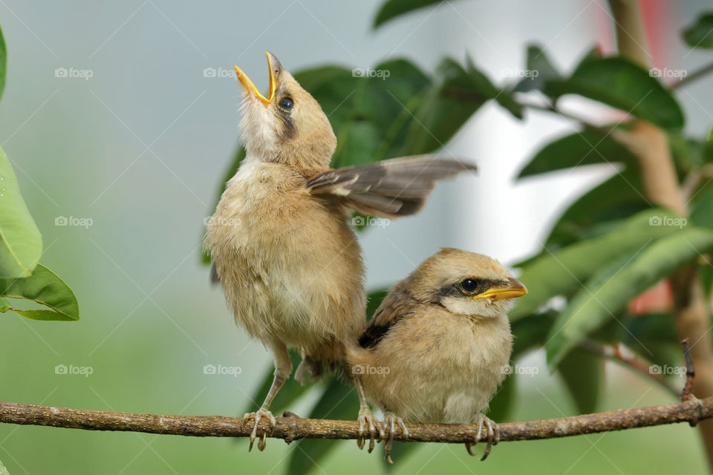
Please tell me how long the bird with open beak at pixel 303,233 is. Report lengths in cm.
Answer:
13.8 centimeters
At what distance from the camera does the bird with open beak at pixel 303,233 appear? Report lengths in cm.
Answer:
35.4 centimeters
